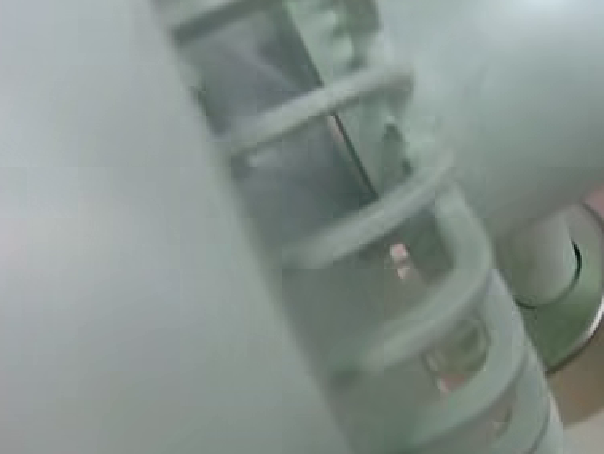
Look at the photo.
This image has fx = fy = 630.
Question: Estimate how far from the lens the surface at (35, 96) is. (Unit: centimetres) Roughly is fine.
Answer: That's 4 cm.

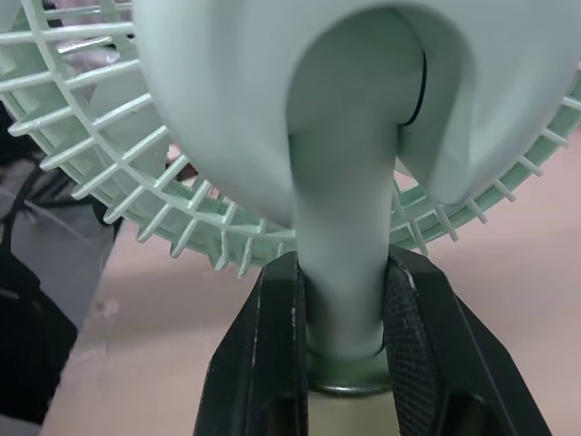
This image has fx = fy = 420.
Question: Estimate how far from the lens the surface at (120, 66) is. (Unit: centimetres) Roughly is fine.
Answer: That's 8 cm.

